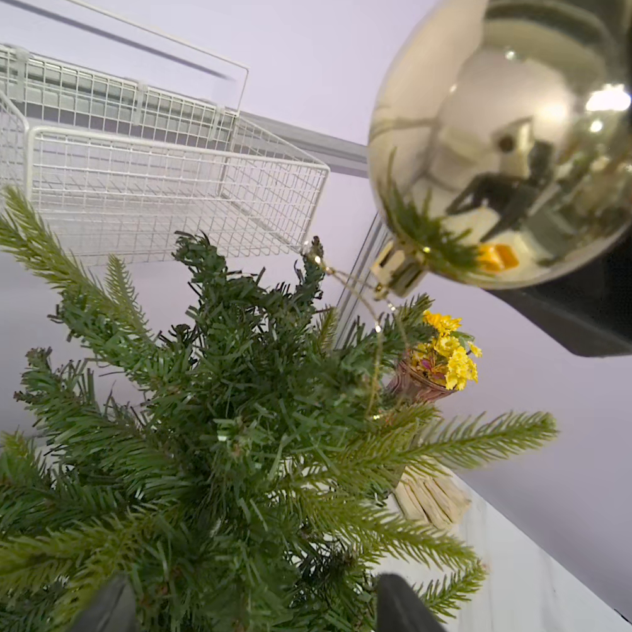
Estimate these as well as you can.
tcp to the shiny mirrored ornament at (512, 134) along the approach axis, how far about 0.020 metres
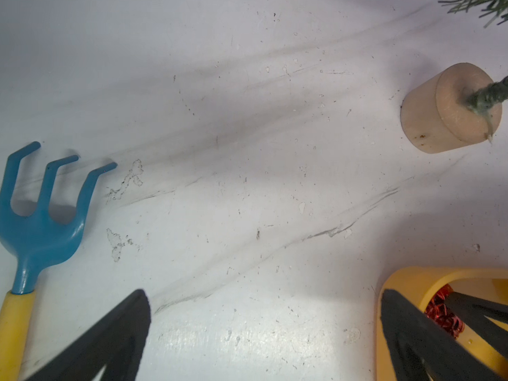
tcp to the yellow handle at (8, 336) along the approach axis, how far about 0.043 metres
